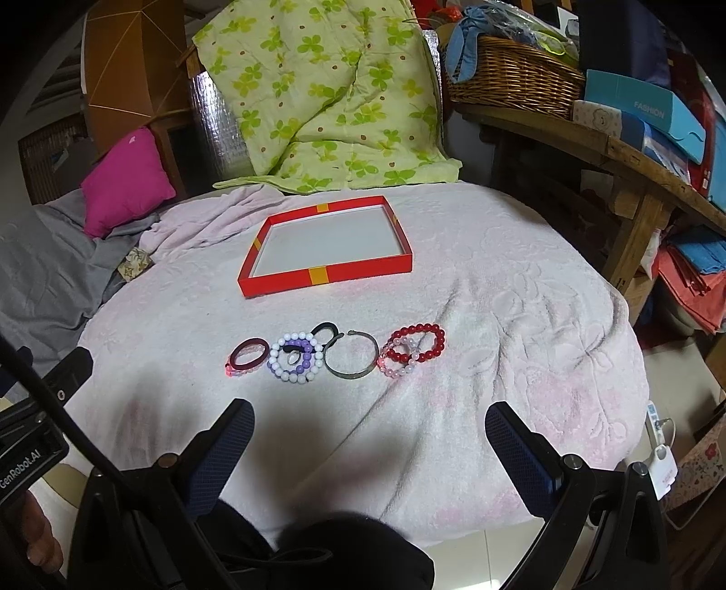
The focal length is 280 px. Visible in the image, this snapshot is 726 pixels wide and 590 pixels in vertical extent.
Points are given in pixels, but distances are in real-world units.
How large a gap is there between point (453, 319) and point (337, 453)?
0.208 metres

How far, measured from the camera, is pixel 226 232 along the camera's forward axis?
0.649 meters

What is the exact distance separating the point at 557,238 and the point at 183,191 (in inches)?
49.85

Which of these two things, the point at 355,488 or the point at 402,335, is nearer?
the point at 355,488

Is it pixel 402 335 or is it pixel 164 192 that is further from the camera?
pixel 164 192

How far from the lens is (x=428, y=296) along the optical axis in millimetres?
378

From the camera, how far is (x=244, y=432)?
3.69 inches

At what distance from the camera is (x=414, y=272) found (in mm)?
416

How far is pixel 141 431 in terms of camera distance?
262 millimetres

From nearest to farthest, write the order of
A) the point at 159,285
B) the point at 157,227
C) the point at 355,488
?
the point at 355,488 < the point at 159,285 < the point at 157,227

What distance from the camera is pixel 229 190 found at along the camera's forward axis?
2.460 ft

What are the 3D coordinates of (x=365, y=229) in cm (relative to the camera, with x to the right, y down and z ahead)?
(-0.5, -17.4, 51.6)

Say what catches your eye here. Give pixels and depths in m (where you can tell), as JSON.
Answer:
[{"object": "dark red bangle", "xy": [247, 355]}, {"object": "table", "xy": [522, 282], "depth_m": 0.382}, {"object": "purple-and-white beaded bracelet", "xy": [296, 357]}, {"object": "metal cuff", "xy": [353, 355], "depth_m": 0.314}, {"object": "red tray", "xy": [327, 275], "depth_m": 0.397}, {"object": "red beaded bracelet", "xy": [415, 347]}]

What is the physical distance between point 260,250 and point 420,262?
0.304m

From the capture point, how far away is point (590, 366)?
263mm

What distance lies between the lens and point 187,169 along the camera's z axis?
85.9 cm

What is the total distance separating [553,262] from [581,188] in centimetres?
50.6

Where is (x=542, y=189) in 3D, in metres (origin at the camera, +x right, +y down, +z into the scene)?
(0.659, -0.492, 0.821)
